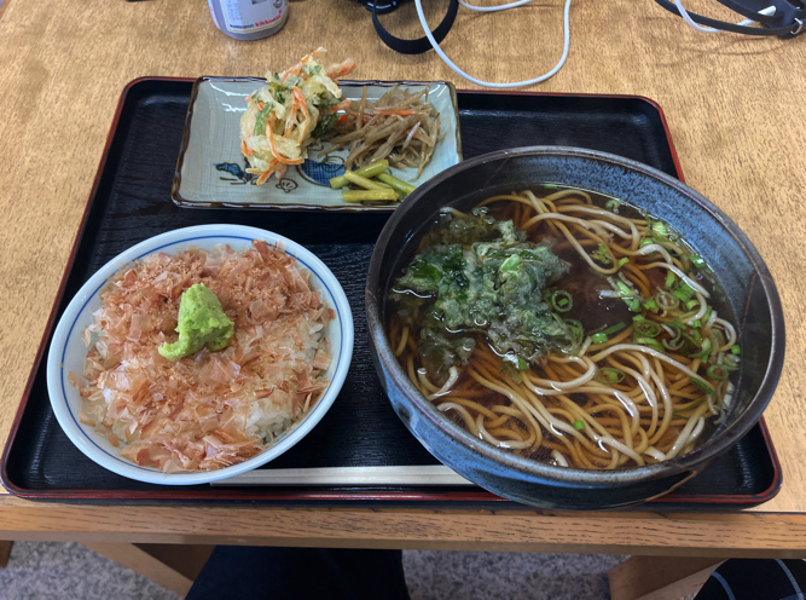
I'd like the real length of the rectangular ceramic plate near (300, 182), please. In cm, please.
close to 19.0 centimeters
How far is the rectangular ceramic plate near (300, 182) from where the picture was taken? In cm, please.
Close to 45.5 centimeters.
